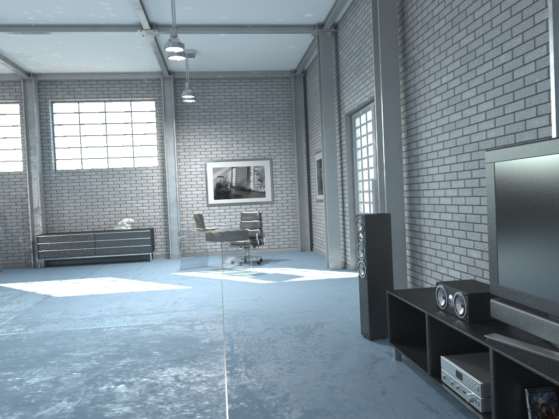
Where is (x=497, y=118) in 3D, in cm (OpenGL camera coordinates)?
(159, 67, -352)

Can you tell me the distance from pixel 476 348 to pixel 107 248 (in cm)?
846

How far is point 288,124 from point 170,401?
855cm

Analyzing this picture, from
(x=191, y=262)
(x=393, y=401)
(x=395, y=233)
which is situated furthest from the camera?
(x=191, y=262)

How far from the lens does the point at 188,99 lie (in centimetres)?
909

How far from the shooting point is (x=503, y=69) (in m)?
3.43

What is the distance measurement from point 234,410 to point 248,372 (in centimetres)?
60

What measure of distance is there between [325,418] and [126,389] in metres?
1.37

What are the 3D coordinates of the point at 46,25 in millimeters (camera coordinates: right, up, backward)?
(-3534, 2788, -7348)

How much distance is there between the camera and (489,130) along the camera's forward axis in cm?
364

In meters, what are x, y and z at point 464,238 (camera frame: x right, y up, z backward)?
(1.56, -0.24, -4.08)

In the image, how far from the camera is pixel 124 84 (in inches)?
411

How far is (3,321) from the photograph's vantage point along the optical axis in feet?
17.4

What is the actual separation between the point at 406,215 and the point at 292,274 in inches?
108

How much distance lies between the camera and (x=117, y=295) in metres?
6.51

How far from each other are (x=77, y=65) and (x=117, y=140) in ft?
5.80

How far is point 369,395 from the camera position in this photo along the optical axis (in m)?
2.93

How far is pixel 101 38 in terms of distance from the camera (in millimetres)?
8065

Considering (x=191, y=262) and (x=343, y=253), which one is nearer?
(x=343, y=253)

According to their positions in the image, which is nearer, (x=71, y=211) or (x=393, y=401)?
(x=393, y=401)

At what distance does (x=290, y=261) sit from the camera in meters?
9.15

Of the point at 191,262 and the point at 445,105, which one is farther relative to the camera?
the point at 191,262

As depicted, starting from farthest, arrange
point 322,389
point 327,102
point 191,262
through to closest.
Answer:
point 191,262
point 327,102
point 322,389
